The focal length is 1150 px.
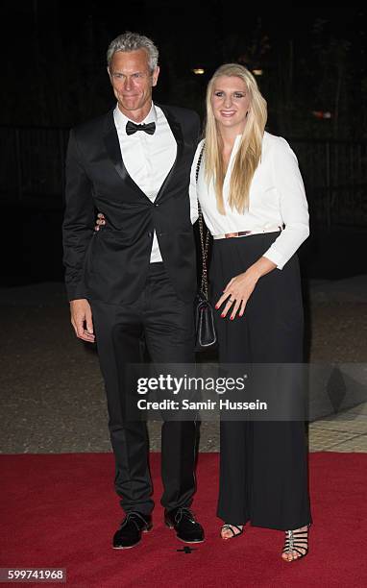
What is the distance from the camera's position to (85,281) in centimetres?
500

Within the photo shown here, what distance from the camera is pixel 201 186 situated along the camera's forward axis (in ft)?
15.6

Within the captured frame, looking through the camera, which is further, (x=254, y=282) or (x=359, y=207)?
(x=359, y=207)

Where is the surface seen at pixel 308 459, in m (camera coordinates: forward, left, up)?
(6.16, -0.67, -0.89)

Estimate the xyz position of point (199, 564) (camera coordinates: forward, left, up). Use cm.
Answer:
(473, -7, -112)

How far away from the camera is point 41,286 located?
12125 mm

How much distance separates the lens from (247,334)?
4.78 meters

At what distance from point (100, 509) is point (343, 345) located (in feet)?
13.1

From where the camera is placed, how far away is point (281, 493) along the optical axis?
15.7ft

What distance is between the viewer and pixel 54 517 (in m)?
5.42

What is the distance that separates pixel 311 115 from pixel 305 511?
47.1ft

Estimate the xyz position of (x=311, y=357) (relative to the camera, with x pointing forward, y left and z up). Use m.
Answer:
(8.72, -0.97, -0.49)

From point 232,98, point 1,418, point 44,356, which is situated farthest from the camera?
point 44,356

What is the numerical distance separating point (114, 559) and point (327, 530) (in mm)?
957

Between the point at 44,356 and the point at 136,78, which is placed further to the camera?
the point at 44,356

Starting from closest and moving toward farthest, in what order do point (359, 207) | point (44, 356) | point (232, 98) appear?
point (232, 98), point (44, 356), point (359, 207)

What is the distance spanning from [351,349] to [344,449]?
2654 millimetres

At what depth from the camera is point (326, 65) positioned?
1891 centimetres

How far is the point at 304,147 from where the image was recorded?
17625mm

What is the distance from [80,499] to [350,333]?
14.2 feet

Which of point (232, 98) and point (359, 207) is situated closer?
point (232, 98)

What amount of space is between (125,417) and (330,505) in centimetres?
112

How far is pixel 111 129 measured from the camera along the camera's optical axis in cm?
488
